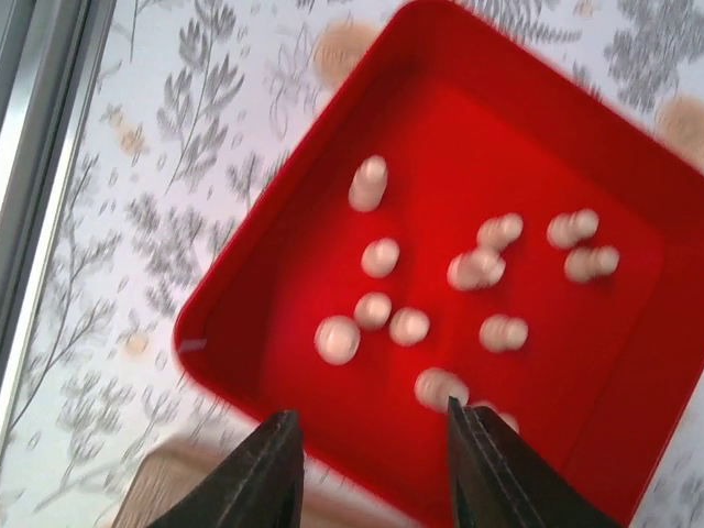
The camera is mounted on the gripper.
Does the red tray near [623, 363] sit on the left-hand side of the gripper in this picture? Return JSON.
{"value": false}
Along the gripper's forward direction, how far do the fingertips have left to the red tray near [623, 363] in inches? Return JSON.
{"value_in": 4.9}
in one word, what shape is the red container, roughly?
rectangular
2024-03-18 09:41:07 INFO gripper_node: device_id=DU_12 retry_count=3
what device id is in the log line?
the device id is DU_12.
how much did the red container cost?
can't tell from a photo
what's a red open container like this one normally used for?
it's normally used for holding small items and keeping them together.
